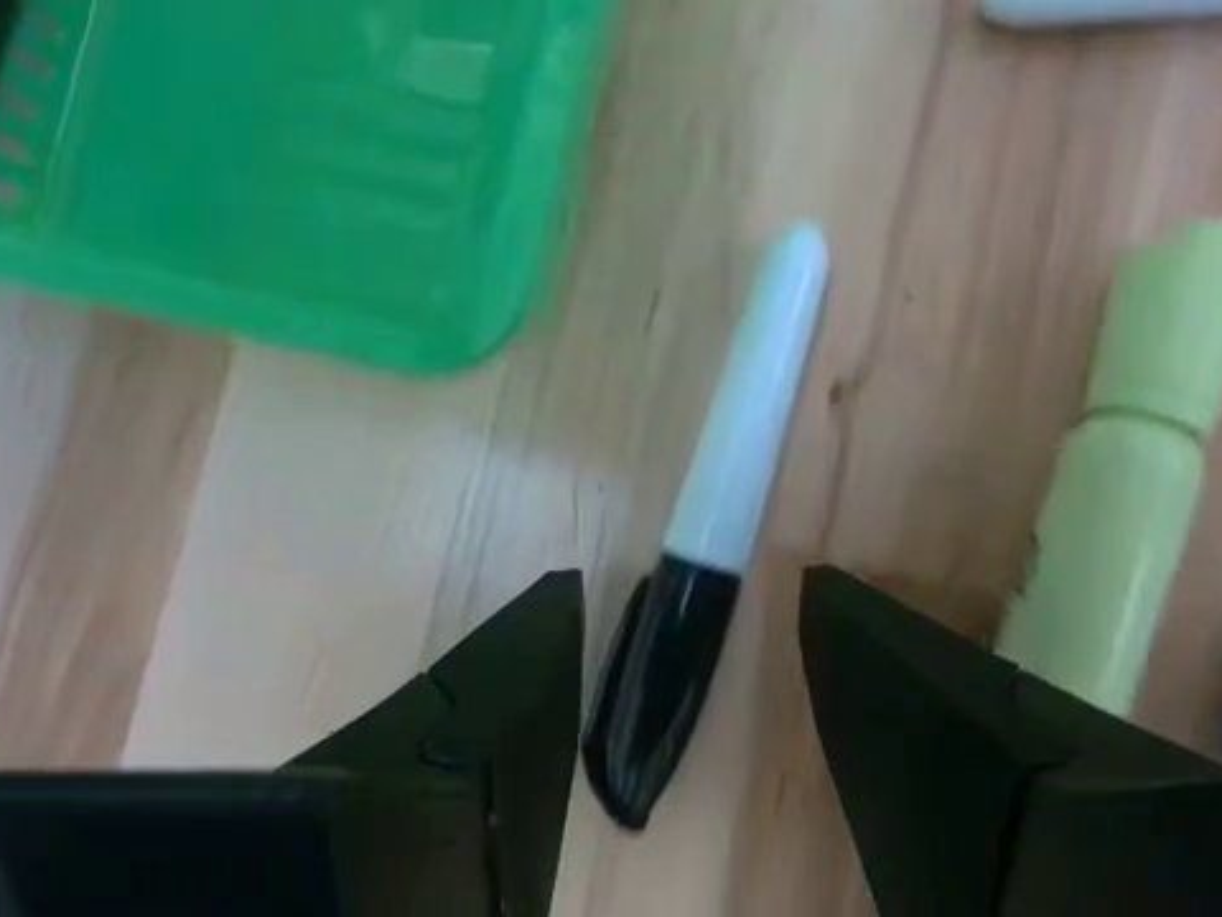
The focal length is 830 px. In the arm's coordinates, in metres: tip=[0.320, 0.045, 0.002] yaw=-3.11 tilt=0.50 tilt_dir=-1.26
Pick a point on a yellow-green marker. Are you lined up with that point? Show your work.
Yellow-green marker: pixel (1129, 459)
Spot straight below the gripper: (702, 608)
Gap right in the image ≈ 0.055 m
Gap up in the image ≈ 0.019 m
Image right, in the arm's axes = (cos(yaw), sin(yaw)) = (cos(-3.11), sin(-3.11)) = (-1.000, -0.032)
Image up, in the arm's axes = (-sin(yaw), cos(yaw)) = (0.032, -1.000)
Move = gap right × image right + gap up × image up = 0.055 × (-1.000, -0.032) + 0.019 × (0.032, -1.000) = (-0.054, -0.021) m
Goal = tip + move = (0.320, 0.045) + (-0.054, -0.021) = (0.266, 0.024) m
Length of the move = √((-0.054)² + (-0.021)²) = 0.058 m
Lined up (within 0.02 m)? 0.058 ≥ 0.02, so no
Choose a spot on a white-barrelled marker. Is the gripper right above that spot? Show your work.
White-barrelled marker: pixel (739, 434)
Spot straight below the gripper: (702, 608)
Gap right in the image ≈ 0.006 m
Gap up in the image ≈ 0.025 m
Image right, in the arm's axes = (cos(yaw), sin(yaw)) = (cos(-3.11), sin(-3.11)) = (-1.000, -0.032)
Image up, in the arm's axes = (-sin(yaw), cos(yaw)) = (0.032, -1.000)
Move = gap right × image right + gap up × image up = 0.006 × (-1.000, -0.032) + 0.025 × (0.032, -1.000) = (-0.005, -0.025) m
Goal = tip + move = (0.320, 0.045) + (-0.005, -0.025) = (0.315, 0.020) m
Length of the move = √((-0.005)² + (-0.025)²) = 0.025 m
Lined up (within 0.02 m)? 0.025 ≥ 0.02, so no
